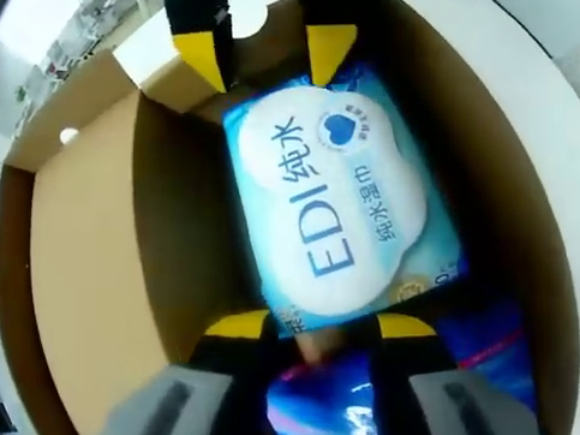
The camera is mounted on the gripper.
Q1. Which side border of the image, right or left, has less space between it and the brown cardboard shoe box at (120, 242)?
A1. left

Q2. If I push the brown cardboard shoe box at (120, 242) from its right side, will it move toward the centre or away from the centre of the photo?
A2. away from the centre

